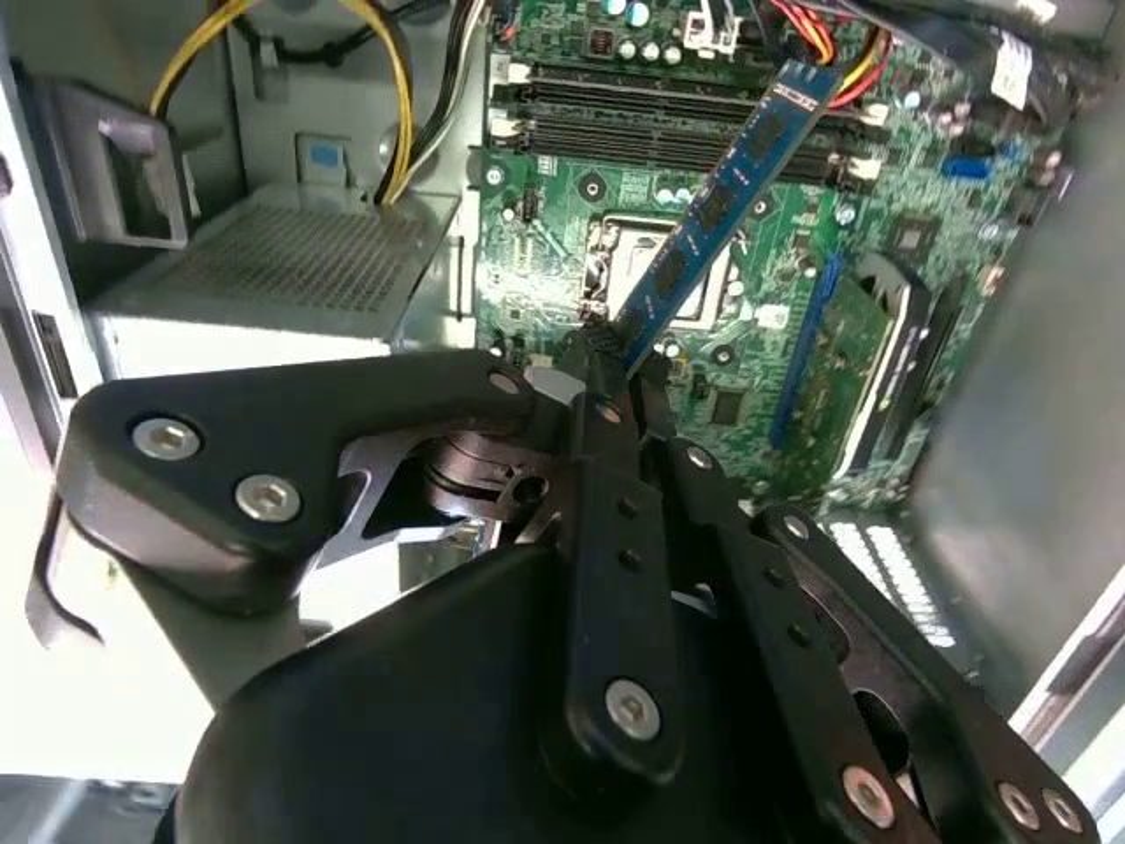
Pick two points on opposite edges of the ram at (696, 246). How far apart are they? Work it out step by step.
Real size ≈ 6.8 cm
Endpoints: (628, 349), (818, 66)
Size in pixels = √((818 − 628)² + (349 − 66)²) = 341 px
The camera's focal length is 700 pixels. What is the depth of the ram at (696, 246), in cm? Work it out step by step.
Depth = focal length × real size / size in pixels = 700 × 6.8 / 341 = 14.0 cm
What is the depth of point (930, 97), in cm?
28.2
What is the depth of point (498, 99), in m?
0.272
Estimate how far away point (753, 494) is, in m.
0.387
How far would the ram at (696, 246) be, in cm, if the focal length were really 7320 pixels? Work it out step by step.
Depth = focal length × real size / size in pixels = 7320 × 6.8 / 341 = 146.0 cm
